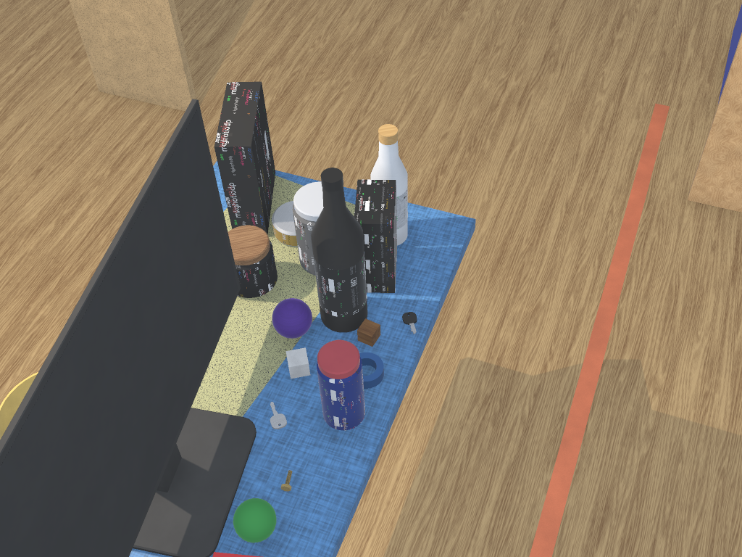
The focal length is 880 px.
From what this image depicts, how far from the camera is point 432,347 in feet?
8.329

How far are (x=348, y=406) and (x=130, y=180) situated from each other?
2053 mm

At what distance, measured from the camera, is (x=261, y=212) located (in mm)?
1492

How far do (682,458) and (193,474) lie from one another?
4.928 ft

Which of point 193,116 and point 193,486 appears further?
point 193,486

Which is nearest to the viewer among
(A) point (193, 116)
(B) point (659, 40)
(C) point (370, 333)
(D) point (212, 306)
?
(A) point (193, 116)

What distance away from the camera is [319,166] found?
120.50 inches

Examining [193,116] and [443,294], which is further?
[443,294]

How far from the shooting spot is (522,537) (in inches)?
84.93

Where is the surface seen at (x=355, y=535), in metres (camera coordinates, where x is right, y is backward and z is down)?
(-0.038, -2.174, 0.633)

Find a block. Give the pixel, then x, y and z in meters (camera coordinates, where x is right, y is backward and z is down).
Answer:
[369,332], at (-0.003, -1.362, 0.083)

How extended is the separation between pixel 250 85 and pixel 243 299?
36.1 cm

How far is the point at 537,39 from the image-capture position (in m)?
3.509

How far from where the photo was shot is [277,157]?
3.097 metres

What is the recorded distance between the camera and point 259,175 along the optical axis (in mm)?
1452

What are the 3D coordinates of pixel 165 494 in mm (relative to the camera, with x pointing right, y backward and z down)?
(-282, -1212, 296)

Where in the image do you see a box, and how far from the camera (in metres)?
[378, 232], 1.338 metres

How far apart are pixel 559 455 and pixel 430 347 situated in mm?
1638

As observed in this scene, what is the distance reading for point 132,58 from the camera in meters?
3.174
